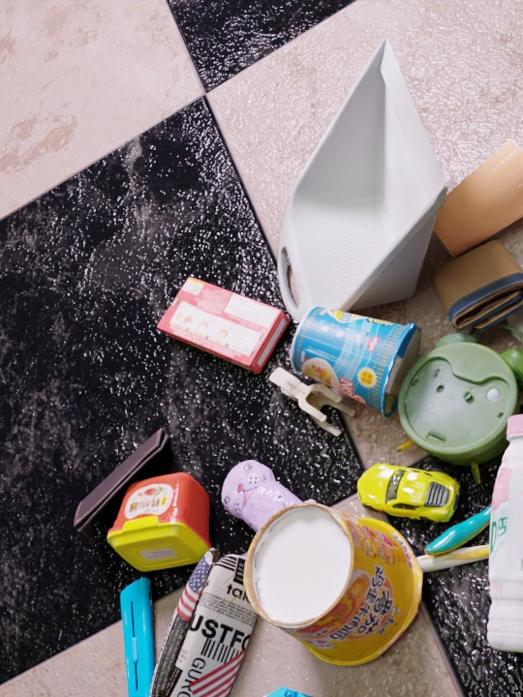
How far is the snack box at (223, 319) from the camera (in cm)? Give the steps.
Endpoints: (173, 300), (276, 345)
Physical size ≈ 13.1 cm
Size in pixels = √((276 − 173)² + (345 − 300)²) = 112 px
Focal length ≈ 890 px
Depth = focal length × physical size / size in pixels = 890 × 13.1 / 112 = 104.1 cm
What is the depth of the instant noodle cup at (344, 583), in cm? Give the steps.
Endpoints: (243, 583), (422, 583)
Physical size ≈ 16.0 cm
Size in pixels = 422 − 243 = 179 px
Depth = focal length × physical size / size in pixels = 890 × 16.0 / 179 = 79.6 cm
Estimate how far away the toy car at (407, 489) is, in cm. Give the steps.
Endpoints: (356, 484), (457, 501)
Physical size ≈ 9.8 cm
Size in pixels = √((457 − 356)² + (501 − 484)²) = 102 px
Depth = focal length × physical size / size in pixels = 890 × 9.8 / 102 = 85.5 cm
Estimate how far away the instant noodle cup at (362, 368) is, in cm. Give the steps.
Endpoints: (298, 325), (406, 373)
Physical size ≈ 11.9 cm
Size in pixels = √((406 − 298)² + (373 − 325)²) = 118 px
Depth = focal length × physical size / size in pixels = 890 × 11.9 / 118 = 89.8 cm
